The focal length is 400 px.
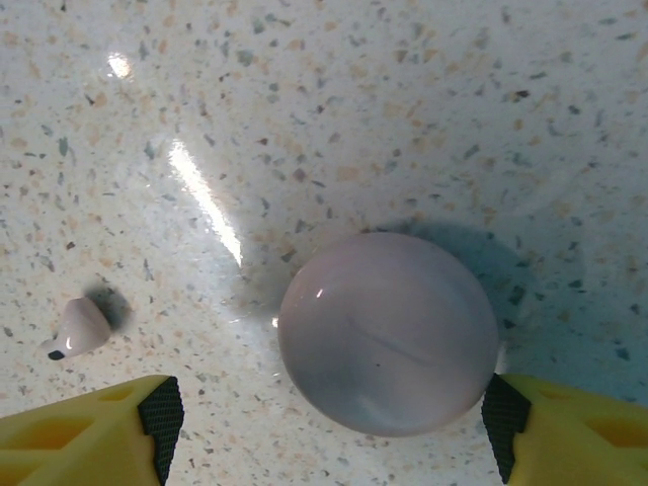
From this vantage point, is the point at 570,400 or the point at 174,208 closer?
the point at 570,400

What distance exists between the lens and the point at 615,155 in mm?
80

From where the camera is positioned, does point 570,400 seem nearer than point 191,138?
Yes

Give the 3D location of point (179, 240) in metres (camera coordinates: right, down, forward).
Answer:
(-0.040, -0.002, 0.109)

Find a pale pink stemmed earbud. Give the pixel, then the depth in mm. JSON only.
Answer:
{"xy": [83, 326], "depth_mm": 113}

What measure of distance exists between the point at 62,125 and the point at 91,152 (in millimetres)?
10

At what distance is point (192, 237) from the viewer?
0.352ft

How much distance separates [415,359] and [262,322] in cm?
4.6

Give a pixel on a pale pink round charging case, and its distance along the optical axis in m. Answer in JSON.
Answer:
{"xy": [390, 332], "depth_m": 0.084}

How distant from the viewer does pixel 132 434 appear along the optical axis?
72mm

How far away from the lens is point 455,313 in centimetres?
8.1

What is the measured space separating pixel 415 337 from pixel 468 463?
55 mm

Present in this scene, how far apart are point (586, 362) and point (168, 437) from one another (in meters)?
0.099

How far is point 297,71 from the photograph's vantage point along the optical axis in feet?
0.288

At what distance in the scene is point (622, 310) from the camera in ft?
0.292

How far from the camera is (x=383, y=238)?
88 mm

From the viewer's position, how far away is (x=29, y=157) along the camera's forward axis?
11.1 centimetres

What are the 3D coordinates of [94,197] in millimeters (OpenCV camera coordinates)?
(-65, -14, 110)

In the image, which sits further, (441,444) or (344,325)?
(441,444)
